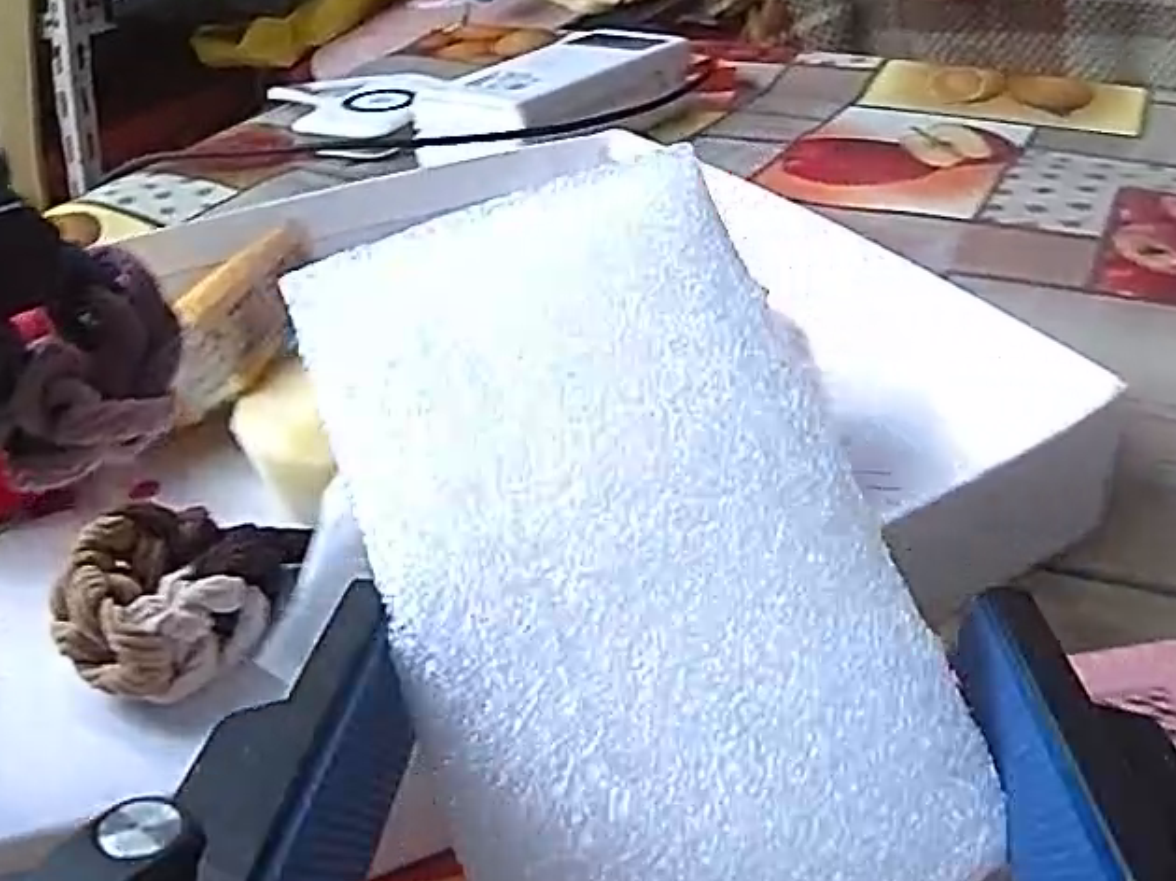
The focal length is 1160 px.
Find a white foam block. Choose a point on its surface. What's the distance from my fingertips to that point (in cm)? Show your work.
Where the fingertips would meet: at (697, 627), depth ≈ 12.9 cm
White foam block: at (697, 732), depth ≈ 10.0 cm
Ahead = object depth − fingertip depth = 10.0 − 12.9 = -2.9 cm
Right of the fingertips ≈ 0.0 cm
Down from the fingertips ≈ 0.2 cm
Distance = √(ahead² + right² + down²) = √((-2.9)² + 0.0² + 0.2²) = 2.9 cm
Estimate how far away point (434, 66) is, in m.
0.711
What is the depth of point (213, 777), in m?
0.082
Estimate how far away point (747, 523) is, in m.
0.109
